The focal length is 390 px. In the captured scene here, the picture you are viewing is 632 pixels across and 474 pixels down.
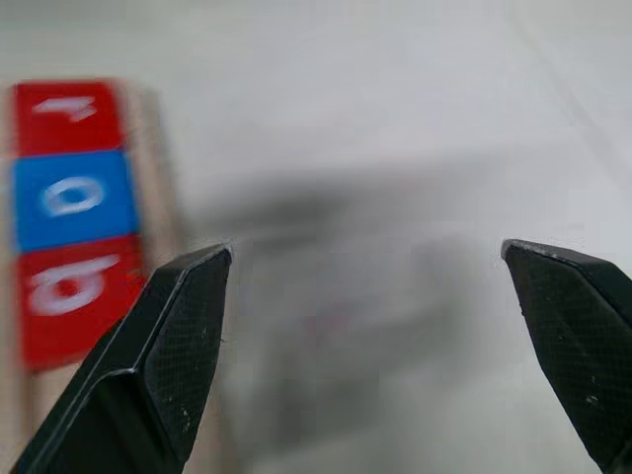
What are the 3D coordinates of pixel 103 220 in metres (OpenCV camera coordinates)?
(-0.063, -0.005, 0.119)

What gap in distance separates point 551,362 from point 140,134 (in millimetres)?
152

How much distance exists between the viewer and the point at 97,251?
0.114 metres

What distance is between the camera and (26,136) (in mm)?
124

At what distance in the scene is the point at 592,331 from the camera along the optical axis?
0.068 m

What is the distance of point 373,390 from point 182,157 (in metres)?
0.114

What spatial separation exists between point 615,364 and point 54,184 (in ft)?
0.480

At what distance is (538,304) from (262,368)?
3.29 inches

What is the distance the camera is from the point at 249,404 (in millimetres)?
123

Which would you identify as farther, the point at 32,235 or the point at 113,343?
the point at 32,235

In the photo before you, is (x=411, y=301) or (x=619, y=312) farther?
(x=411, y=301)

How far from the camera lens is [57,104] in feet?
0.435

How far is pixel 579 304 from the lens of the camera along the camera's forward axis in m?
0.072

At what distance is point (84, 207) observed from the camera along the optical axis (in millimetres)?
119

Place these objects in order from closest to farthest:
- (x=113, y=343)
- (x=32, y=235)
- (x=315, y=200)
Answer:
(x=113, y=343), (x=32, y=235), (x=315, y=200)

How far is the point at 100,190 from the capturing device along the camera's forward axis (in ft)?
0.404

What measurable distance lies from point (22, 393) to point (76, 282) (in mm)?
31

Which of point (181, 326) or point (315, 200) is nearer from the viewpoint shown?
point (181, 326)

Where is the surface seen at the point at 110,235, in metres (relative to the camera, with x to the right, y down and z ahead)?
(-0.061, 0.000, 0.118)

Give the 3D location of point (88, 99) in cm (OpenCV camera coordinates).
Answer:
(-7.9, -4.9, 13.7)

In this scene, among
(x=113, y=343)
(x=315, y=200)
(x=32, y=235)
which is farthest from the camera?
(x=315, y=200)

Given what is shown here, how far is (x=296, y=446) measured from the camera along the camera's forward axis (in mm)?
120
